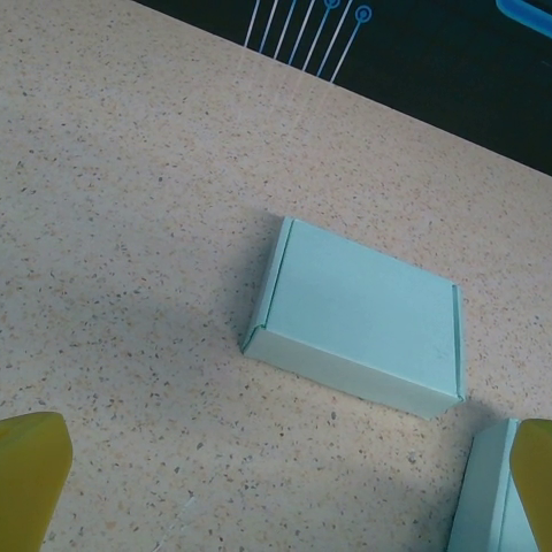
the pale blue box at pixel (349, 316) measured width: 15.4cm
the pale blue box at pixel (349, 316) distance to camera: 31.0cm
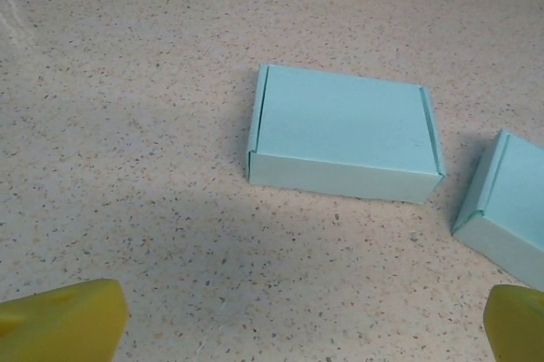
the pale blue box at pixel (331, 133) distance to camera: 28.9cm
